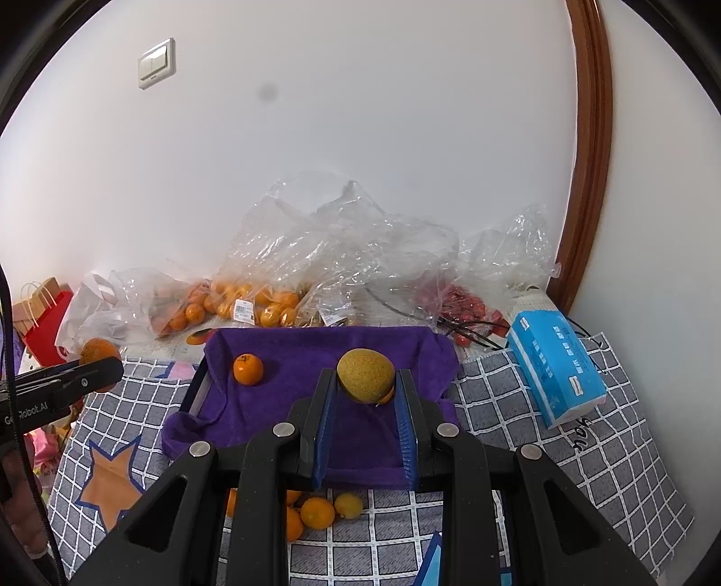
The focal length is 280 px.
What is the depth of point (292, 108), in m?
0.340
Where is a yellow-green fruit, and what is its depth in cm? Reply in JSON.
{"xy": [366, 375], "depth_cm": 11.2}
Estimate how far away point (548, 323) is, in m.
0.315
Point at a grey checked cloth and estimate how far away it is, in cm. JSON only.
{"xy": [563, 455], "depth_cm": 22.6}
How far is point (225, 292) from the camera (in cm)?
46.4
